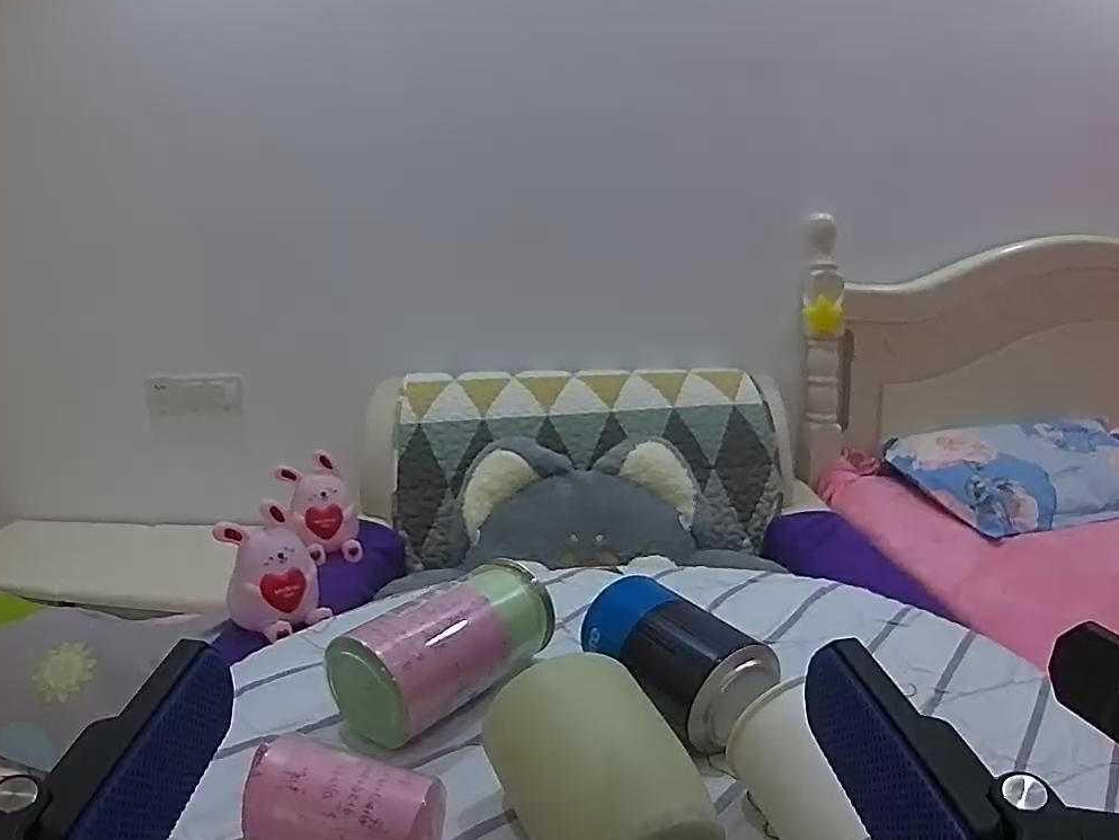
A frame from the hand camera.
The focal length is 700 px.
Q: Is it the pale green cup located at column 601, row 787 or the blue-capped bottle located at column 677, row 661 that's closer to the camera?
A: The pale green cup.
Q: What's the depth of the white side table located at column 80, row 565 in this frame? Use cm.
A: Approx. 121.8 cm.
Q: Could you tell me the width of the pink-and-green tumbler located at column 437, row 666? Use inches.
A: Approx. 2.6 in.
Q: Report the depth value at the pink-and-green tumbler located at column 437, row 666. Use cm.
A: Approx. 35.0 cm.
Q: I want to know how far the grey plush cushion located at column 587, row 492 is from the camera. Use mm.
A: Approx. 1041 mm.
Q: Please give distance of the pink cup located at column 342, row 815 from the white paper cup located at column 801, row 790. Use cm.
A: Approx. 17.7 cm.
